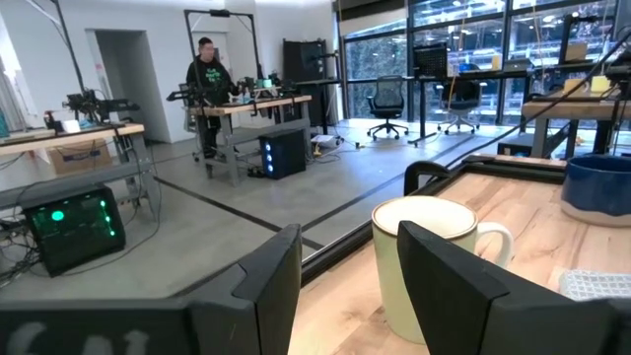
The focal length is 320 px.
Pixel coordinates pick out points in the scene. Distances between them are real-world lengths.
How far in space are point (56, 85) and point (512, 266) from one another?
4.85m

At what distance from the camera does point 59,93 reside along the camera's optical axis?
3733mm

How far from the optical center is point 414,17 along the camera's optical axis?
4608 millimetres

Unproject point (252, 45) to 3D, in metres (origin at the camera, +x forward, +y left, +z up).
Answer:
(4.716, 0.976, 1.995)

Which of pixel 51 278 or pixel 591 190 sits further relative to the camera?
pixel 51 278

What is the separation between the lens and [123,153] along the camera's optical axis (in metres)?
2.52

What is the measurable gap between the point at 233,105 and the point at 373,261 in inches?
117.96

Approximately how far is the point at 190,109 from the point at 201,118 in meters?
0.15

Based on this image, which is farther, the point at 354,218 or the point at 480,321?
the point at 354,218

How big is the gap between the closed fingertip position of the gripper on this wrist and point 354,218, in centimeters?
233.2

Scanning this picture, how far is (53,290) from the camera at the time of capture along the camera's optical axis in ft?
5.97

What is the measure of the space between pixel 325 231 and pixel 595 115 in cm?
165.6

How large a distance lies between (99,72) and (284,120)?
9.279 feet

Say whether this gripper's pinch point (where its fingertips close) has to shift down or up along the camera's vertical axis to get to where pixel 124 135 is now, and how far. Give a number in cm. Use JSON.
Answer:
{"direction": "up", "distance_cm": 36.3}

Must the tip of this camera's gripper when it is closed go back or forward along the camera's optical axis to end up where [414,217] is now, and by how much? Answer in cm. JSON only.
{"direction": "forward", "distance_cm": 18.4}

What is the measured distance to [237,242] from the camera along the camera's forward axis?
87.52 inches

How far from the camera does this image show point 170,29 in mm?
4853

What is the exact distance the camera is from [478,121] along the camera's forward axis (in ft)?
15.04

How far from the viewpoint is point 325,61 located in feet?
15.17

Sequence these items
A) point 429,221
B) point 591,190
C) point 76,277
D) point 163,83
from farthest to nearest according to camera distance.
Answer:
point 163,83 → point 76,277 → point 591,190 → point 429,221

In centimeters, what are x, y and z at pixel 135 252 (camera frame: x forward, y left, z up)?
(217.9, 126.0, -49.9)

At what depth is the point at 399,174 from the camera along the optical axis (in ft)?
10.78

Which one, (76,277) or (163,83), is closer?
(76,277)

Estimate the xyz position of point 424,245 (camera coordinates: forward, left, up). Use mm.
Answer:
(85, -28, -17)

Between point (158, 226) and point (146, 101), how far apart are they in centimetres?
333.2

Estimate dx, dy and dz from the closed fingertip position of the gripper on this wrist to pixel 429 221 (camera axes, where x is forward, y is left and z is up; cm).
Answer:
(17.5, -8.9, -1.7)

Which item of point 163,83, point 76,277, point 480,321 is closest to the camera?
point 480,321
